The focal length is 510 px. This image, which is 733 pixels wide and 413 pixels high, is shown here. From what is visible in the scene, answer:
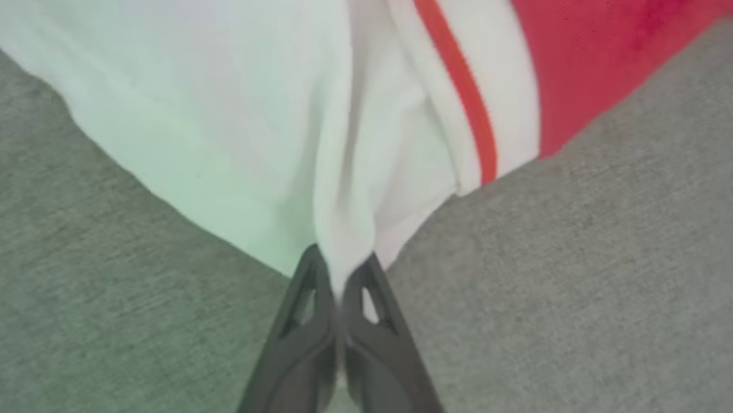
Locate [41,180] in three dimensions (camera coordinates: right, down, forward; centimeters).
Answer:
(-7.2, -0.6, 10.8)

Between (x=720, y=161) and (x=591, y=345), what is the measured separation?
6.2 cm

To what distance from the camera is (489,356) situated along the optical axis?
0.133 meters

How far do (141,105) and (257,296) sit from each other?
5.0 cm

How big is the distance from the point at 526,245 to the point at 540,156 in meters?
0.023

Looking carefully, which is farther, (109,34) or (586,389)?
(586,389)

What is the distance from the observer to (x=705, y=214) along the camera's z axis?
0.466 ft

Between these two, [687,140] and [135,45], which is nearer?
[135,45]

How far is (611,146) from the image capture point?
0.439ft

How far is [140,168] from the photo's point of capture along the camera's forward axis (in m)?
0.110

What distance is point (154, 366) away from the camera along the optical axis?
11.7 cm

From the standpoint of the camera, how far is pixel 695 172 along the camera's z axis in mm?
140

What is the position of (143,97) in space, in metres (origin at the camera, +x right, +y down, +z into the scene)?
(-0.047, -0.023, 0.103)

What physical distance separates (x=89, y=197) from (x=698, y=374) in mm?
168

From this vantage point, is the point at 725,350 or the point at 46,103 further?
the point at 725,350

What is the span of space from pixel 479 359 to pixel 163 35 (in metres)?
0.107

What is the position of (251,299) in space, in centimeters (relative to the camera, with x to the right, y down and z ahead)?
(-2.7, 2.2, 11.9)

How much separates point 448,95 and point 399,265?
43 mm

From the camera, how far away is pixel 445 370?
13.1 centimetres

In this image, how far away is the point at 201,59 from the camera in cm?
10.3

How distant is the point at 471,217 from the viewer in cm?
12.8
